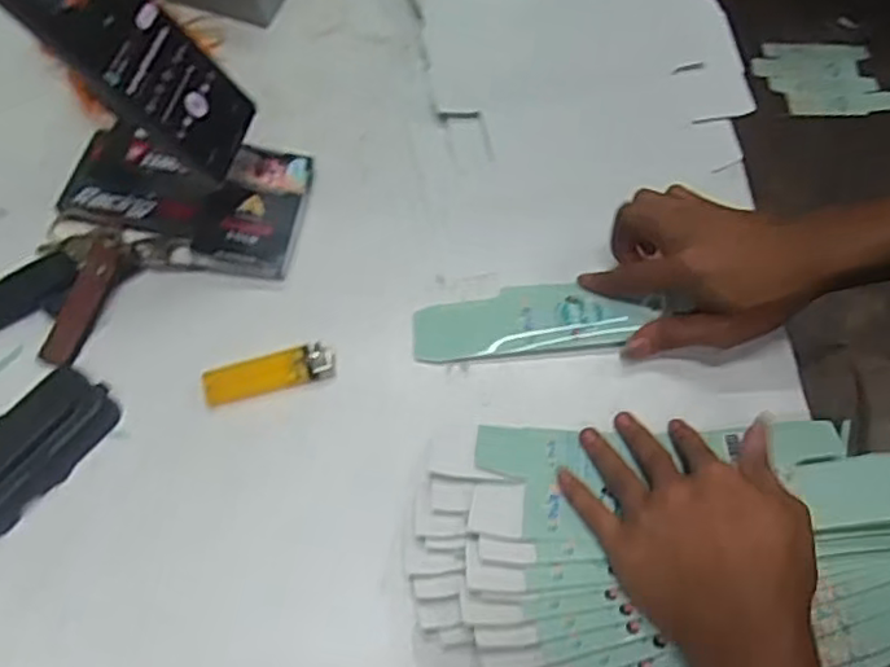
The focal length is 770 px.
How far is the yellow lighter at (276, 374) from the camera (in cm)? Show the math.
Opposite edges: (203, 391), (335, 356)
Physical size ≈ 8.8 cm
Apparent size = sqrt((335 - 203)^2 + (391 - 356)^2) = 137 px
Distance = focal length * physical size / apparent size = 770 * 8.8 / 137 = 49.5 cm
